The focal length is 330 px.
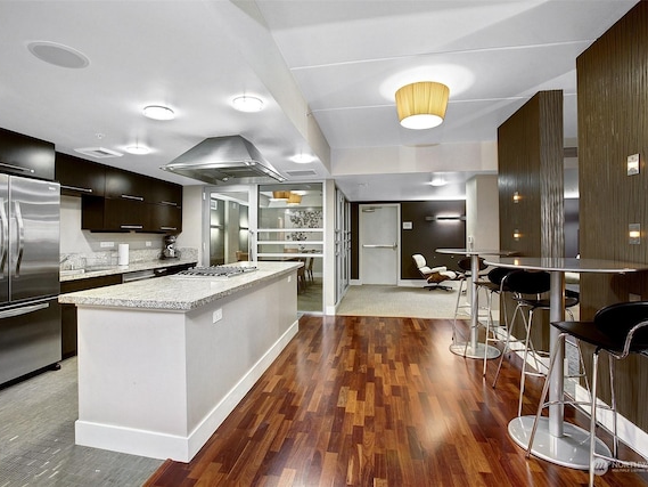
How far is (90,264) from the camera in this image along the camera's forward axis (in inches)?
165

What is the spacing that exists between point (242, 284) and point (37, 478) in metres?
1.47

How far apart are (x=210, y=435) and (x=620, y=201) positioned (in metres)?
2.97

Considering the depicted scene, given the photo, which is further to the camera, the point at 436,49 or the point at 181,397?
the point at 436,49

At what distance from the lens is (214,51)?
173 centimetres

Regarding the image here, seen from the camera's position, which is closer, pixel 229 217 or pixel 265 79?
pixel 265 79

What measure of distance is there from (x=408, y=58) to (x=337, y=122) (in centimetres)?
145

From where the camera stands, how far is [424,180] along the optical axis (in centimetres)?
573

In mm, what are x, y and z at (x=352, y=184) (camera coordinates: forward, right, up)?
(5881, 499, 1058)

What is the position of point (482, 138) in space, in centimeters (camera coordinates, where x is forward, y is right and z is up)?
(467, 220, 146)

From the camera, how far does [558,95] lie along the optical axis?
3176mm

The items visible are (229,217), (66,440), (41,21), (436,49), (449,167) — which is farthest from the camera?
(229,217)

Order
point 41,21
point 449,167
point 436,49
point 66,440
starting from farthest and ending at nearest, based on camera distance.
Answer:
point 449,167, point 436,49, point 66,440, point 41,21

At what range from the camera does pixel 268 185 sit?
544 centimetres

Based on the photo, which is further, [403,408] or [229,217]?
[229,217]

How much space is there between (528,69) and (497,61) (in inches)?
14.4

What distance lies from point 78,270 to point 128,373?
2.56 m

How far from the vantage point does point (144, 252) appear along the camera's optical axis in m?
5.18

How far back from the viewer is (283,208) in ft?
17.8

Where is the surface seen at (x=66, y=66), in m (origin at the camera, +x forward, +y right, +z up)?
(1.84, -1.50, 1.03)

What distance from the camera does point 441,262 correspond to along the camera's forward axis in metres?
8.88

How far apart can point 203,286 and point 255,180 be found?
7.65 ft

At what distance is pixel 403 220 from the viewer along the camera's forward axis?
352 inches
